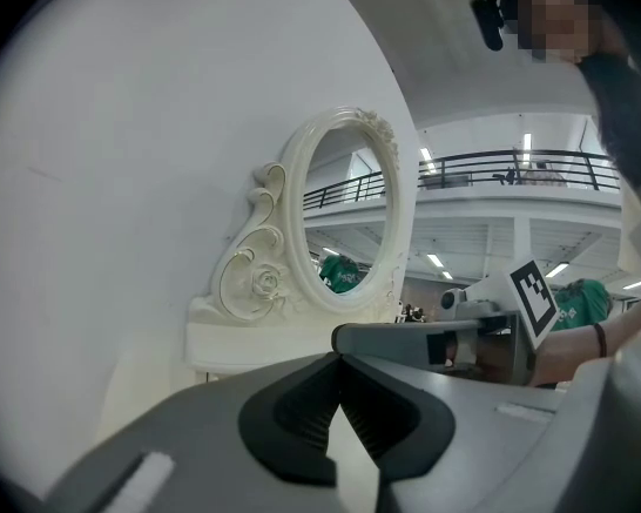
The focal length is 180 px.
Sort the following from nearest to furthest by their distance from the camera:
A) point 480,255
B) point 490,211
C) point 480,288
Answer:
point 480,288
point 490,211
point 480,255

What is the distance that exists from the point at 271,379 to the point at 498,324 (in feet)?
0.48

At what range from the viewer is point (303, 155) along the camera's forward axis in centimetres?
37.1

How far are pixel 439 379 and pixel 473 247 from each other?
16.780ft

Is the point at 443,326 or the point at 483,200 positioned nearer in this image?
the point at 443,326

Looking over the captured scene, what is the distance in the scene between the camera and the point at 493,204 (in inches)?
86.79

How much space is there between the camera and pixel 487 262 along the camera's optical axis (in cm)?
370.1

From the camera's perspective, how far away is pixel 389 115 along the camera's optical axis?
0.71m

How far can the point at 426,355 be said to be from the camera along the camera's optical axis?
96 millimetres

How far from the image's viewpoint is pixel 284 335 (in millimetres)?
359

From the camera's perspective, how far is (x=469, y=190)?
8.245ft

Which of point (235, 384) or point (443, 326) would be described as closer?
point (235, 384)

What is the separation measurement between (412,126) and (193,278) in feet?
4.68

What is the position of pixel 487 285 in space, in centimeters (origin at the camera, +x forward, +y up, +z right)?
(10.6, -2.2, 13.4)

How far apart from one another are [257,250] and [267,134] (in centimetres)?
26.8

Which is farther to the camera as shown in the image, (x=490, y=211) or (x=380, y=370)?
(x=490, y=211)

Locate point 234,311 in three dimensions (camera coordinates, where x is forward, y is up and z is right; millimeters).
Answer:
(303, -99, -160)

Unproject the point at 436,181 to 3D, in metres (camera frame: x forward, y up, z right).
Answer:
(3.125, 1.623, 2.370)

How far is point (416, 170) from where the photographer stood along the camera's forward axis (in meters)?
0.96

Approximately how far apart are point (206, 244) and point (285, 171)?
0.687ft

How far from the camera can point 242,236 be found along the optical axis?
12.42 inches

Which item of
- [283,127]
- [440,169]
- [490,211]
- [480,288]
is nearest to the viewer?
[480,288]
